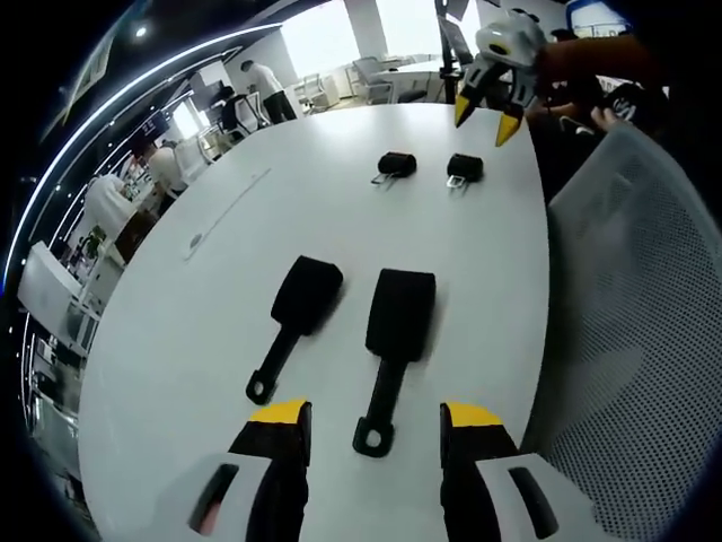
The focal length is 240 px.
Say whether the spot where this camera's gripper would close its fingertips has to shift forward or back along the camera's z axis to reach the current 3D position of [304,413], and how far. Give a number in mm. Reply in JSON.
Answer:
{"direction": "back", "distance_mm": 27}

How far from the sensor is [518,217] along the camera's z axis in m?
0.25

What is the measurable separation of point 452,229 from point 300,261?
0.17 m

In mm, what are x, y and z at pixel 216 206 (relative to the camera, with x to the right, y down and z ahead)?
(-380, -201, 468)

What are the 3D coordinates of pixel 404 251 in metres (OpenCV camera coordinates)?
(0.036, -0.041, 0.259)

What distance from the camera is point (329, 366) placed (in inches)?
8.13

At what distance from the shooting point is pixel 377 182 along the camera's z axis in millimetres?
337

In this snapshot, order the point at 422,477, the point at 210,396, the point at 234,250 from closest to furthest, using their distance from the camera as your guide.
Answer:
the point at 422,477, the point at 210,396, the point at 234,250

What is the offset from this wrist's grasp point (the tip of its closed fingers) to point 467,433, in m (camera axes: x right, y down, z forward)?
(0.033, -0.003, -0.042)

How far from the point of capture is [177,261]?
38.7cm

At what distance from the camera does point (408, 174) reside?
34.0cm

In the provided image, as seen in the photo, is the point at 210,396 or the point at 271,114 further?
the point at 271,114

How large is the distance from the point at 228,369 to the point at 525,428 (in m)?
0.30

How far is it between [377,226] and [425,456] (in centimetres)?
25.3

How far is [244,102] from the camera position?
73.36 inches

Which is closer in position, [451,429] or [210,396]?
[451,429]

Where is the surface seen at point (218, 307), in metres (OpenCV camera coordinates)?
(-0.211, 0.027, 0.279)

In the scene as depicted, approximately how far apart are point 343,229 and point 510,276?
20.7cm

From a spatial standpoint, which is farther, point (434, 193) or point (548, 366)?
point (434, 193)

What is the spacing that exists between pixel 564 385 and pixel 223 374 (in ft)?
1.15

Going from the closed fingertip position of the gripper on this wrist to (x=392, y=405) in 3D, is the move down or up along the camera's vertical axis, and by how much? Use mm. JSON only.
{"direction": "down", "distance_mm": 36}

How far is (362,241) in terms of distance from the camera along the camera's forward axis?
28.0 cm

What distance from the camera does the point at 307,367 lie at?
21.0 cm

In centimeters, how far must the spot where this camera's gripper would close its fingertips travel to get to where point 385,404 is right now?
6.8

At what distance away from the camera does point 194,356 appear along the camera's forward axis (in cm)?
24.5

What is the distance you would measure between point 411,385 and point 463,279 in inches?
4.49

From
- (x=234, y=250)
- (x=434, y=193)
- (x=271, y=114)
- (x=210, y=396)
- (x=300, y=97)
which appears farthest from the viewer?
(x=300, y=97)
